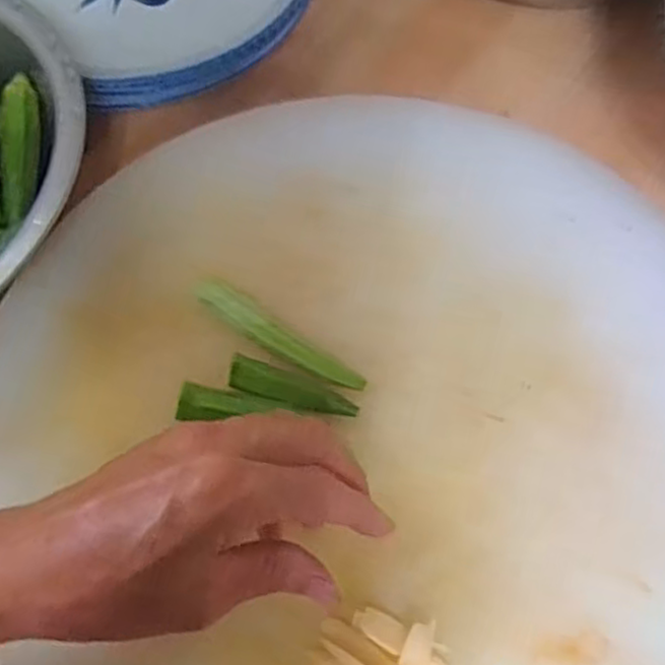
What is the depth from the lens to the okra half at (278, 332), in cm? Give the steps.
Edges: (205, 282), (359, 390)
Real size across the line of sight ~ 9.9 cm
Size in pixels = sqrt((359 - 205)**2 + (390 - 282)**2) = 188 px
Focal length ~ 720 px
Distance = focal length * real size / size in pixels = 720 * 9.9 / 188 = 37.9 cm
